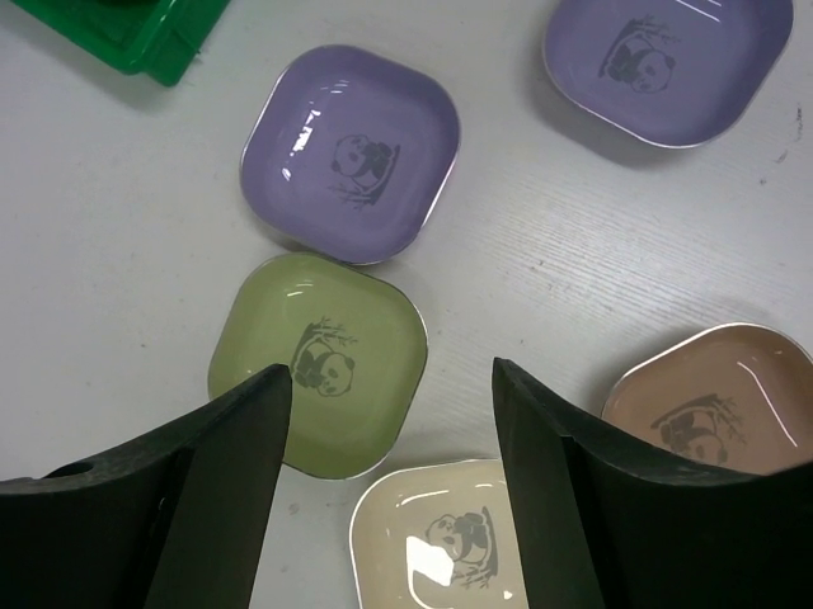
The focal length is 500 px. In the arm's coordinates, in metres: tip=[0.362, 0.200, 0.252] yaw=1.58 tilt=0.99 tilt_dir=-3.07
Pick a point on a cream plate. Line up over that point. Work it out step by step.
Cream plate: pixel (438, 533)
Spot straight below the gripper: (437, 367)
Gap right in the picture ≈ -0.002 m
Gap up in the picture ≈ -0.119 m
Picture right, in the arm's axes = (cos(yaw), sin(yaw)) = (cos(1.58), sin(1.58)) = (-0.009, 1.000)
Picture up, in the arm's axes = (-sin(yaw), cos(yaw)) = (-1.000, -0.009)
Move = gap right × picture right + gap up × picture up = -0.002 × (-0.009, 1.000) + (-0.119) × (-1.000, -0.009) = (0.119, -0.001) m
Target = tip + move = (0.362, 0.200) + (0.119, -0.001) = (0.481, 0.199) m
Length of the move = √(0.119² + (-0.001)²) = 0.119 m
Already lined up (within 0.02 m)? 0.119 ≥ 0.02, so no
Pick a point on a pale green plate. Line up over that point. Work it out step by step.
Pale green plate: pixel (319, 343)
Spot straight below the gripper: (437, 367)
Gap right in the picture ≈ -0.089 m
Gap up in the picture ≈ 0.020 m
Picture right, in the arm's axes = (cos(yaw), sin(yaw)) = (cos(1.58), sin(1.58)) = (-0.009, 1.000)
Picture up, in the arm's axes = (-sin(yaw), cos(yaw)) = (-1.000, -0.009)
Move = gap right × picture right + gap up × picture up = -0.089 × (-0.009, 1.000) + 0.020 × (-1.000, -0.009) = (-0.019, -0.089) m
Target = tip + move = (0.362, 0.200) + (-0.019, -0.089) = (0.343, 0.111) m
Length of the move = √((-0.019)² + (-0.089)²) = 0.091 m
Already lined up (within 0.02 m)? 0.091 ≥ 0.02, so no
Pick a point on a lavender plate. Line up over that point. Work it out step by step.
Lavender plate: pixel (348, 152)
Spot straight below the gripper: (437, 367)
Gap right in the picture ≈ -0.063 m
Gap up in the picture ≈ 0.165 m
Picture right, in the arm's axes = (cos(yaw), sin(yaw)) = (cos(1.58), sin(1.58)) = (-0.009, 1.000)
Picture up, in the arm's axes = (-sin(yaw), cos(yaw)) = (-1.000, -0.009)
Move = gap right × picture right + gap up × picture up = -0.063 × (-0.009, 1.000) + 0.165 × (-1.000, -0.009) = (-0.164, -0.064) m
Target = tip + move = (0.362, 0.200) + (-0.164, -0.064) = (0.198, 0.136) m
Length of the move = √((-0.164)² + (-0.064)²) = 0.176 m
Already lined up (within 0.02 m)? 0.176 ≥ 0.02, so no
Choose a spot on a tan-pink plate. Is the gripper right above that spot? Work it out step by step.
Tan-pink plate: pixel (712, 405)
Spot straight below the gripper: (437, 367)
Gap right in the picture ≈ 0.189 m
Gap up in the picture ≈ -0.029 m
Picture right, in the arm's axes = (cos(yaw), sin(yaw)) = (cos(1.58), sin(1.58)) = (-0.009, 1.000)
Picture up, in the arm's axes = (-sin(yaw), cos(yaw)) = (-1.000, -0.009)
Move = gap right × picture right + gap up × picture up = 0.189 × (-0.009, 1.000) + (-0.029) × (-1.000, -0.009) = (0.027, 0.189) m
Target = tip + move = (0.362, 0.200) + (0.027, 0.189) = (0.389, 0.389) m
Length of the move = √(0.027² + 0.189²) = 0.191 m
Lined up (within 0.02 m)? 0.191 ≥ 0.02, so no
